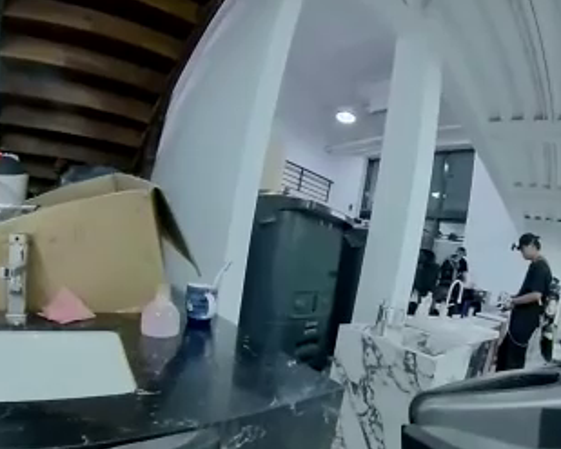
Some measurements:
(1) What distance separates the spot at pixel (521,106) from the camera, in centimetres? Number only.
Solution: 214.4
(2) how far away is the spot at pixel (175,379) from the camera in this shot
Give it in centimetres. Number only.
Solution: 33.8
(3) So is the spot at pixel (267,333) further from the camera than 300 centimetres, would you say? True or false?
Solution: false
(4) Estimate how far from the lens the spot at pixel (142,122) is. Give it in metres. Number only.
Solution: 2.196
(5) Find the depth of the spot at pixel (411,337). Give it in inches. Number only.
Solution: 47.4
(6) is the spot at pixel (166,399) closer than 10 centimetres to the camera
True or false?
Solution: false
